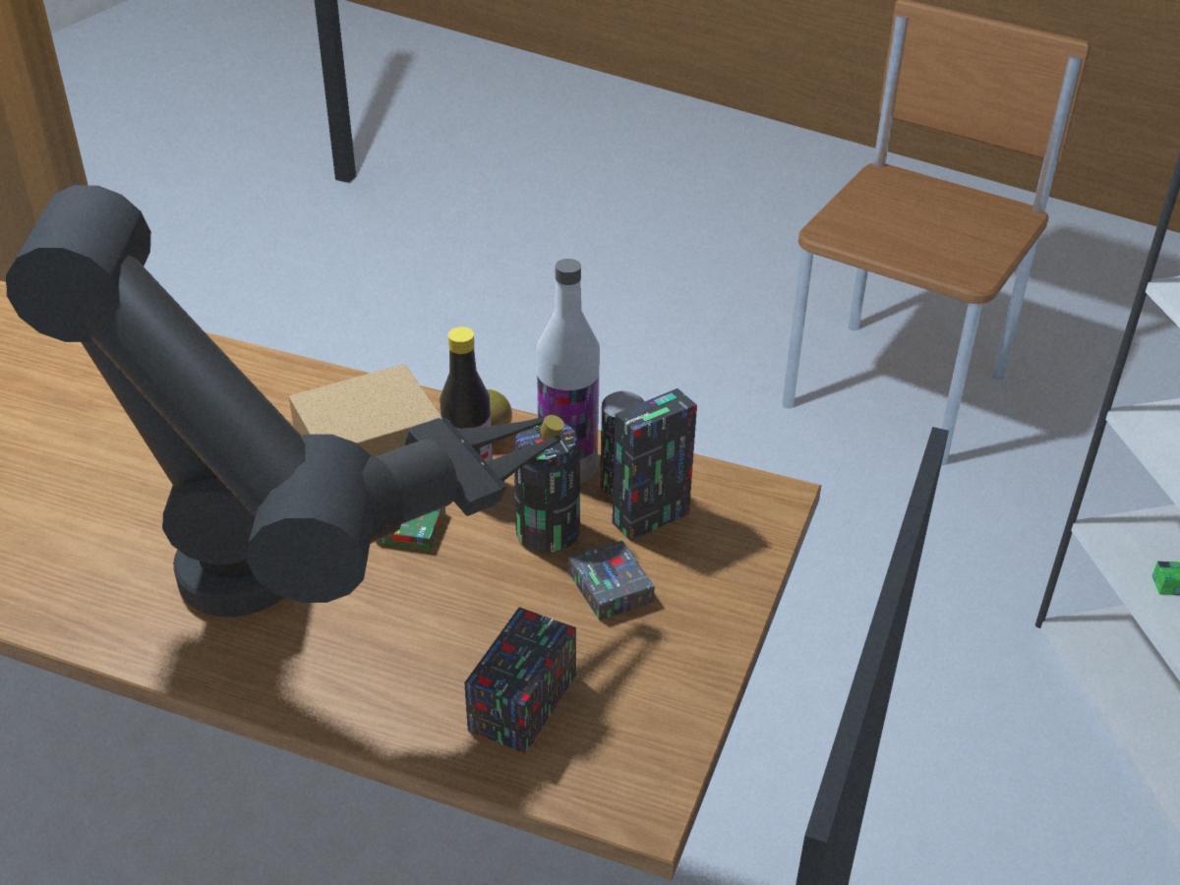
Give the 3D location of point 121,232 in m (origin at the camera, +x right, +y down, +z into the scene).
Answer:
(-0.453, -0.203, 1.360)

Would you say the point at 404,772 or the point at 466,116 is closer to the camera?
the point at 404,772

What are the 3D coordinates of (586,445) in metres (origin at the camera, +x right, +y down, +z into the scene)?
(-0.004, 0.004, 1.744)

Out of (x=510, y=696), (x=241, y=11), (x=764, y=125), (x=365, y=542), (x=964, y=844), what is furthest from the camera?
(x=241, y=11)

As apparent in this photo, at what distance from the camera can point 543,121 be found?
174.34 inches

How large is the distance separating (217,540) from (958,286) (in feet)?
5.992

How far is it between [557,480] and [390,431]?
24.7 centimetres

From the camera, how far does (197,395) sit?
4.259 ft

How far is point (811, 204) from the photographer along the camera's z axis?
4.046 m

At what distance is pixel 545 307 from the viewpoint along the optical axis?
3.623 m

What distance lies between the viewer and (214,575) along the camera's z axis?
62.75 inches

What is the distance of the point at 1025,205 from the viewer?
3136 mm

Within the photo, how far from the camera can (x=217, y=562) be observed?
61.08 inches

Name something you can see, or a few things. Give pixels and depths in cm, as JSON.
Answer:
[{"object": "cylinder", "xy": [551, 427], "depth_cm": 149.4}]

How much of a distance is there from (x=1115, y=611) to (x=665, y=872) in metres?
1.720

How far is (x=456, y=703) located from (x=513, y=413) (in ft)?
1.646

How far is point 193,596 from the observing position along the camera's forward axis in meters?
1.583
